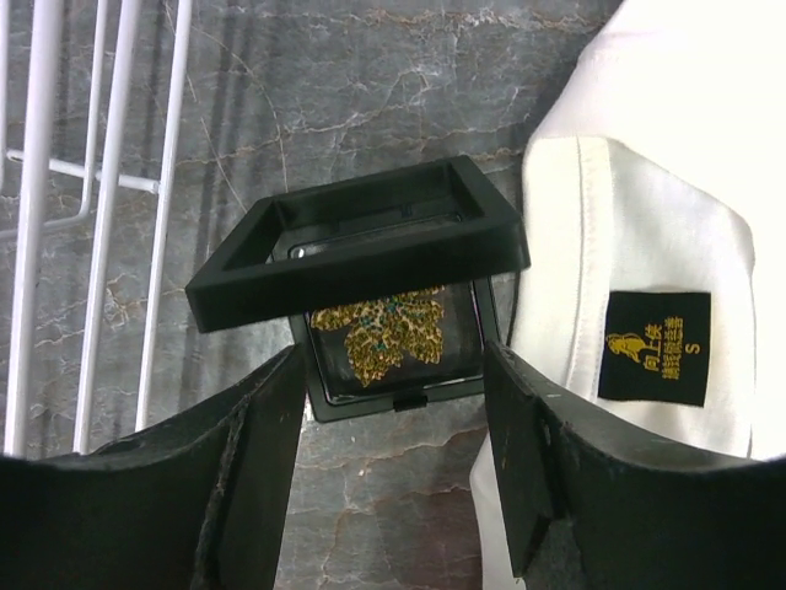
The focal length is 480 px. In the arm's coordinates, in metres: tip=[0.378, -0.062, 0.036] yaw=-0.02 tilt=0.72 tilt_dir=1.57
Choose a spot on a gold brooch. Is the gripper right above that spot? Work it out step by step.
Gold brooch: at (378, 334)
Spot straight below the gripper: (395, 348)
Offset right in the picture ≈ -0.006 m
Offset up in the picture ≈ 0.004 m
Picture right, in the arm's axes = (cos(yaw), sin(yaw)) = (cos(-0.02), sin(-0.02)) = (1.000, -0.020)
Picture up, in the arm's axes = (-sin(yaw), cos(yaw)) = (0.020, 1.000)
Move = offset right × picture right + offset up × picture up = -0.006 × (1.000, -0.020) + 0.004 × (0.020, 1.000) = (-0.006, 0.004) m
New position = tip + move = (0.378, -0.062) + (-0.006, 0.004) = (0.372, -0.058) m
Distance to move = √((-0.006)² + 0.004²) = 0.007 m
Lined up (within 0.02 m)? 0.007 < 0.02, so yes
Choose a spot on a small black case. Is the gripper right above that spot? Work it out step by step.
Small black case: at (369, 396)
Spot straight below the gripper: (395, 348)
Offset right in the picture ≈ -0.010 m
Offset up in the picture ≈ -0.019 m
Picture right, in the arm's axes = (cos(yaw), sin(yaw)) = (cos(-0.02), sin(-0.02)) = (1.000, -0.020)
Picture up, in the arm's axes = (-sin(yaw), cos(yaw)) = (0.020, 1.000)
Move = offset right × picture right + offset up × picture up = -0.010 × (1.000, -0.020) + (-0.019) × (0.020, 1.000) = (-0.010, -0.019) m
New position = tip + move = (0.378, -0.062) + (-0.010, -0.019) = (0.368, -0.081) m
Distance to move = √((-0.010)² + (-0.019)²) = 0.021 m
Lined up (within 0.02 m)? 0.021 ≥ 0.02, so no
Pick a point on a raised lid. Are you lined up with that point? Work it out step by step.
Raised lid: at (356, 246)
Spot straight below the gripper: (395, 348)
Offset right in the picture ≈ -0.007 m
Offset up in the picture ≈ 0.037 m
Picture right, in the arm's axes = (cos(yaw), sin(yaw)) = (cos(-0.02), sin(-0.02)) = (1.000, -0.020)
Picture up, in the arm's axes = (-sin(yaw), cos(yaw)) = (0.020, 1.000)
Move = offset right × picture right + offset up × picture up = -0.007 × (1.000, -0.020) + 0.037 × (0.020, 1.000) = (-0.006, 0.037) m
New position = tip + move = (0.378, -0.062) + (-0.006, 0.037) = (0.372, -0.025) m
Distance to move = √((-0.006)² + 0.037²) = 0.037 m
Lined up (within 0.02 m)? 0.037 ≥ 0.02, so no
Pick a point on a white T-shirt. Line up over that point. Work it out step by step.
White T-shirt: at (651, 135)
Spot straight below the gripper: (395, 348)
Offset right in the picture ≈ 0.081 m
Offset up in the picture ≈ 0.068 m
Picture right, in the arm's axes = (cos(yaw), sin(yaw)) = (cos(-0.02), sin(-0.02)) = (1.000, -0.020)
Picture up, in the arm's axes = (-sin(yaw), cos(yaw)) = (0.020, 1.000)
Move = offset right × picture right + offset up × picture up = 0.081 × (1.000, -0.020) + 0.068 × (0.020, 1.000) = (0.082, 0.066) m
New position = tip + move = (0.378, -0.062) + (0.082, 0.066) = (0.460, 0.004) m
Distance to move = √(0.082² + 0.066²) = 0.105 m
Lined up before the move (within 0.02 m)? 0.105 ≥ 0.02, so no
